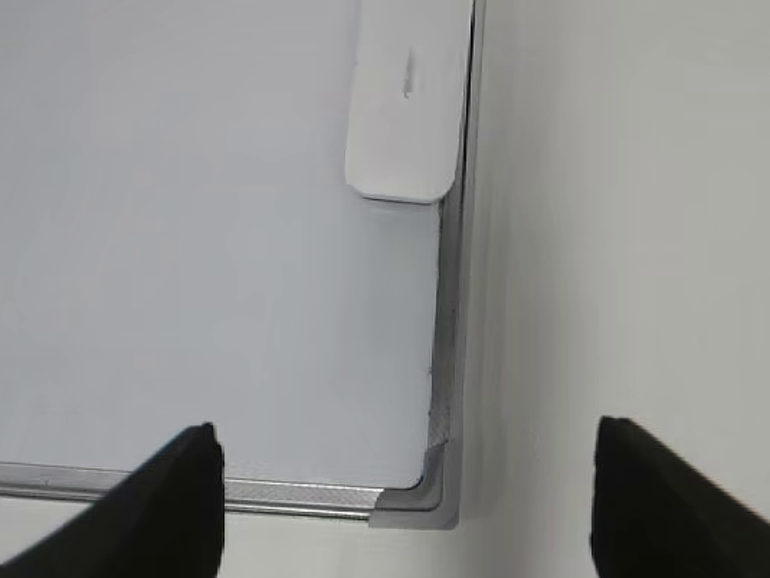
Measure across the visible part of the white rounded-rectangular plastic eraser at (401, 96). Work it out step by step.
True size ≈ 6.6 cm
Opposite edges: (351, 92), (463, 103)
Apparent size = √((463 - 351)² + (103 - 92)²) = 113 px
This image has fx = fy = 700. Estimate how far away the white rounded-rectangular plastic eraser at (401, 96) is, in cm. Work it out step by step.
Distance from the camera = focal length · true size / apparent size = 700 · 6.6 / 113 = 40.9 cm
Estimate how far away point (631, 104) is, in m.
0.424
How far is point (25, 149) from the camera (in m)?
0.415
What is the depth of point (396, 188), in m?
0.407
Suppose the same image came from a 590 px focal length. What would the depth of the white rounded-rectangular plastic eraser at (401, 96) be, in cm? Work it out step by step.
Distance from the camera = focal length · true size / apparent size = 590 · 6.6 / 113 = 34.5 cm
